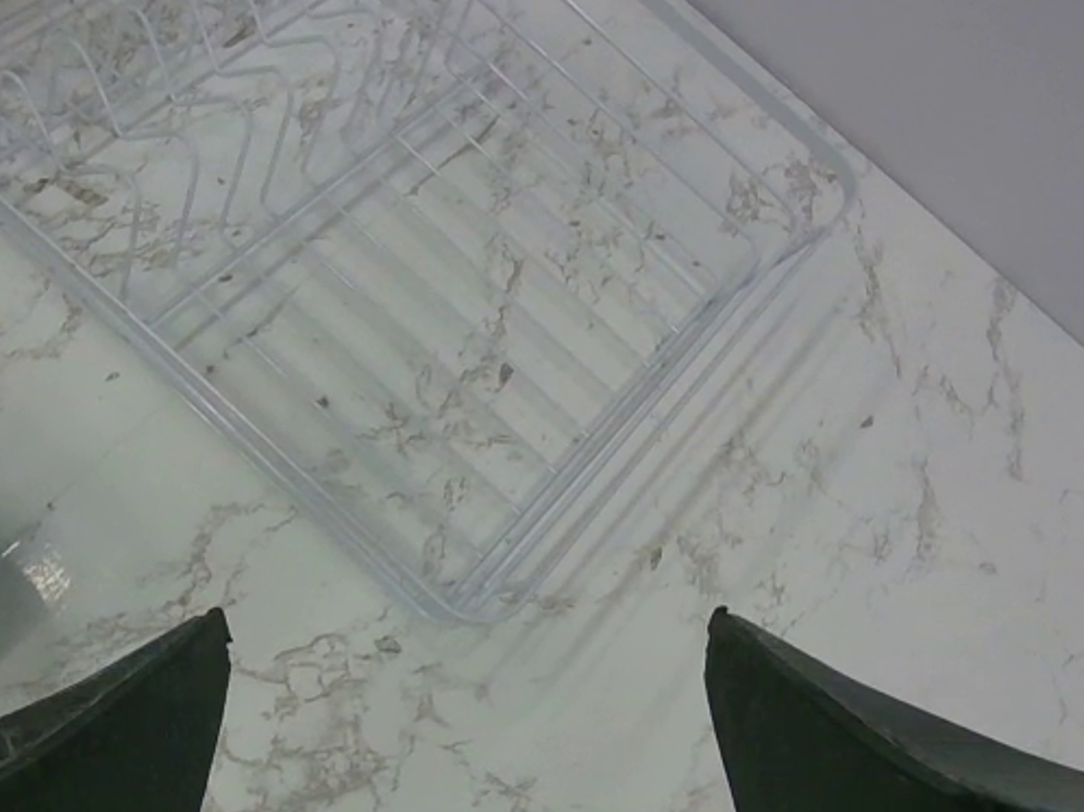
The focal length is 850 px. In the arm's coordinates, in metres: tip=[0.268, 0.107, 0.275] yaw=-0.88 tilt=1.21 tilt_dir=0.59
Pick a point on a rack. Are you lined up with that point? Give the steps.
Rack: pixel (423, 240)
Spot straight below the gripper: (330, 749)
Offset right in the image ≈ 0.038 m
Offset up in the image ≈ 0.276 m
Image right, in the arm's axes = (cos(yaw), sin(yaw)) = (cos(-0.88), sin(-0.88)) = (0.637, -0.771)
Image up, in the arm's axes = (-sin(yaw), cos(yaw)) = (0.771, 0.637)
Move = offset right × image right + offset up × image up = 0.038 × (0.637, -0.771) + 0.276 × (0.771, 0.637) = (0.237, 0.147) m
Goal = tip + move = (0.268, 0.107) + (0.237, 0.147) = (0.505, 0.254) m
Distance to move = √(0.237² + 0.147²) = 0.279 m
Lined up (within 0.02 m)? 0.279 ≥ 0.02, so no
